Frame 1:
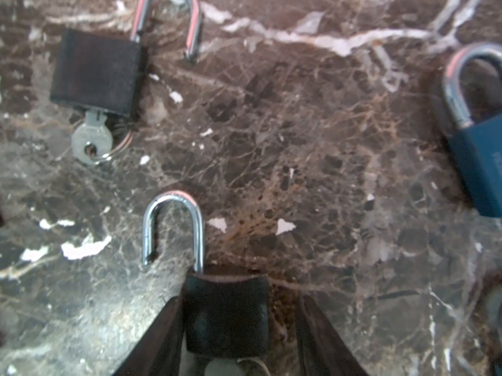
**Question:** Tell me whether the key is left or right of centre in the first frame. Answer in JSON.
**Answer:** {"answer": "left"}

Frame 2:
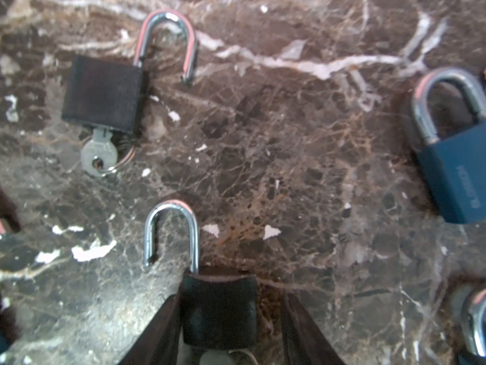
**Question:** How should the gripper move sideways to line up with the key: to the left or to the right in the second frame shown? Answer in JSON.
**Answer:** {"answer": "left"}

